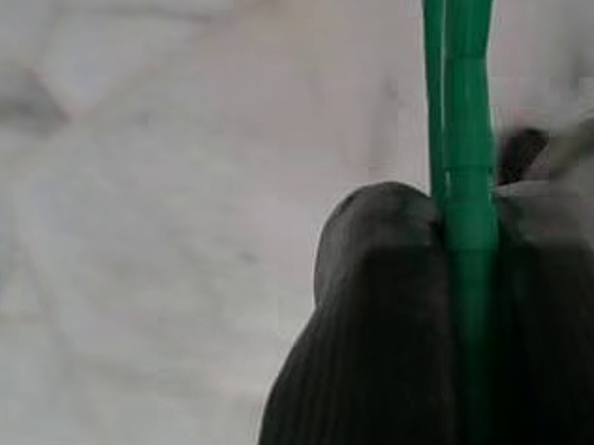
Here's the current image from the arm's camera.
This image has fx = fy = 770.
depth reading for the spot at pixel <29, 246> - 773 mm
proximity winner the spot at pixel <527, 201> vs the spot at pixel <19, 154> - the spot at pixel <527, 201>
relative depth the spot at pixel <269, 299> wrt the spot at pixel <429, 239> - 640 mm
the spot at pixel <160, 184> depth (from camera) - 720 mm
